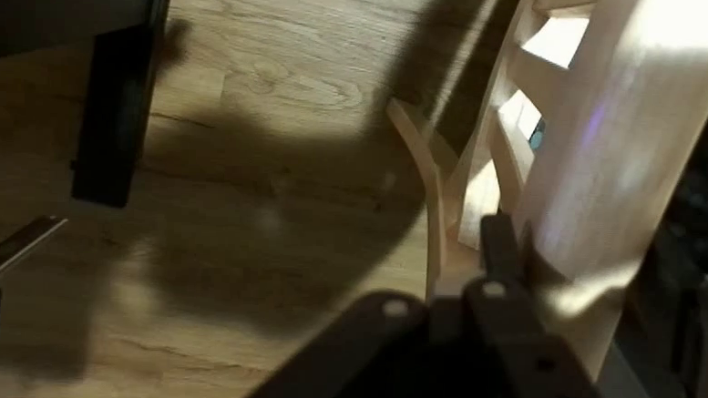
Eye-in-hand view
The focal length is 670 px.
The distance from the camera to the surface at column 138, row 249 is 1.108 m.
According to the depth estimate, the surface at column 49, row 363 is 1.172 m from the camera.
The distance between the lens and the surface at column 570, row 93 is 0.147 m.
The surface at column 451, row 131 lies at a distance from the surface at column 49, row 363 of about 0.752 m.
